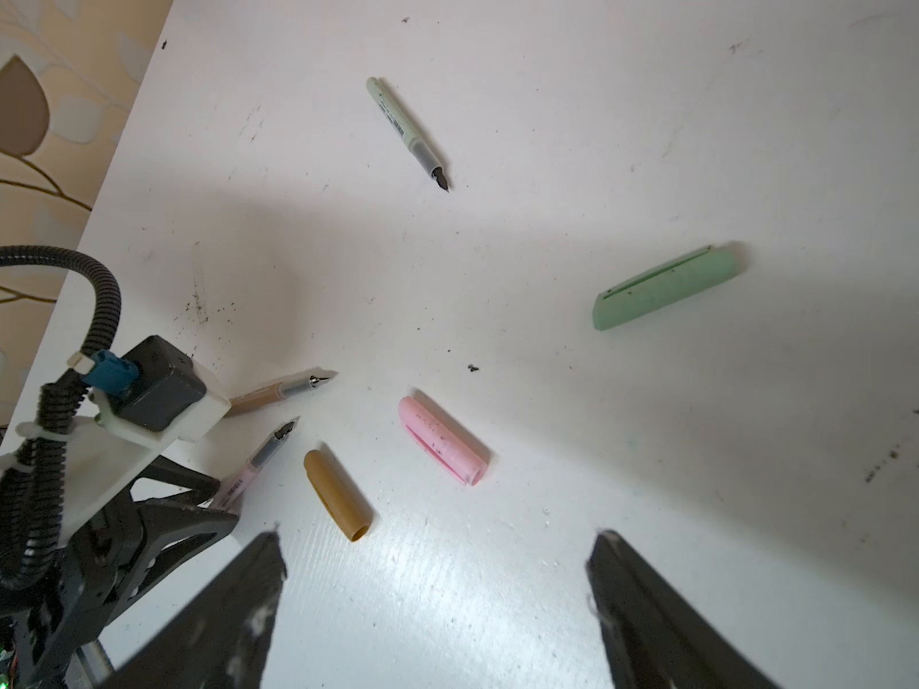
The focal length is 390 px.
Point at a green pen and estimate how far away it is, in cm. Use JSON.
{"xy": [404, 131], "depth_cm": 26.7}
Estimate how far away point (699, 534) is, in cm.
15.4
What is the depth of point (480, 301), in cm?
22.1
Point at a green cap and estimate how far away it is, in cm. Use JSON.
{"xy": [667, 286], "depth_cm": 17.1}
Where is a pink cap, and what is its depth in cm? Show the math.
Position in the image: (443, 442)
Opposite edges: (398, 406), (480, 478)
Span in pixels = √((480 - 398)² + (478 - 406)²) = 109 px
Real span ≈ 5.8 cm
Distance = focal length × real span / span in pixels = 390 × 5.8 / 109 = 20.8 cm
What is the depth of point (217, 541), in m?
0.263
